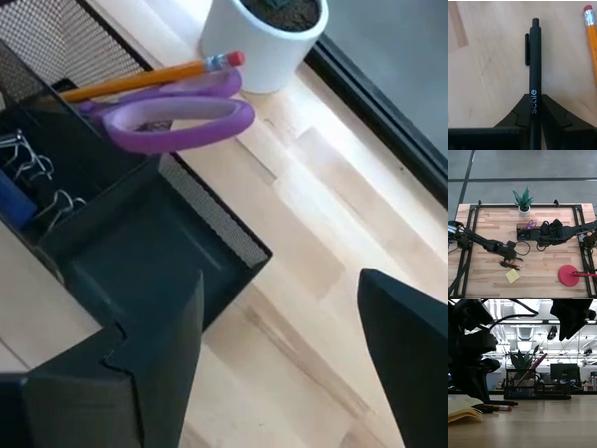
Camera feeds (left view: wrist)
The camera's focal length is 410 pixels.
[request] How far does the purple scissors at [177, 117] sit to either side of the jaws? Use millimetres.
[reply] Around 47mm left.
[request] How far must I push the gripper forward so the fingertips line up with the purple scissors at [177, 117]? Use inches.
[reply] 4.2in more.
